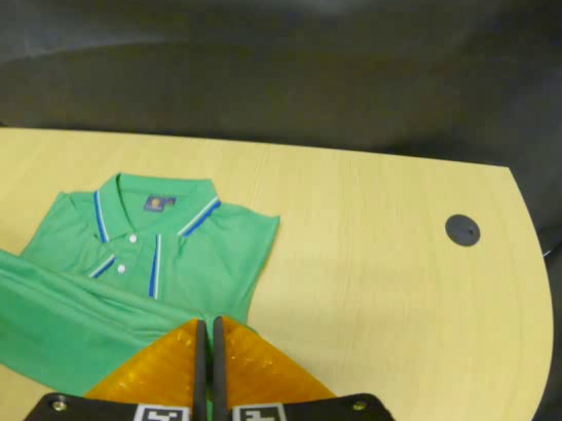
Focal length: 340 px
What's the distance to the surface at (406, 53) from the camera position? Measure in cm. 35.4 cm
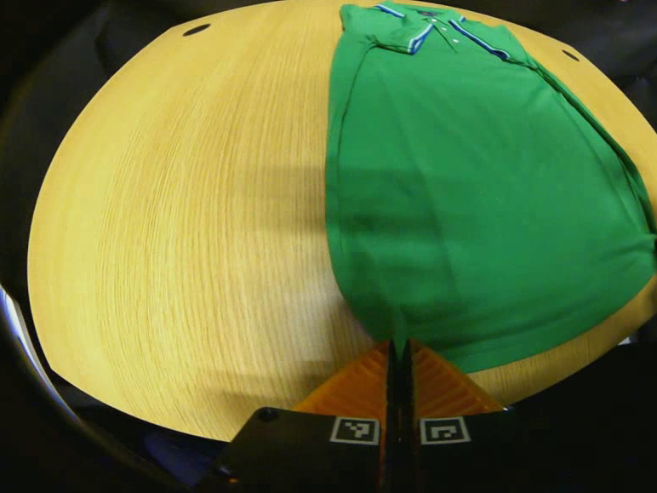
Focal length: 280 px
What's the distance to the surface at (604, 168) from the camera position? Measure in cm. 16.2 cm
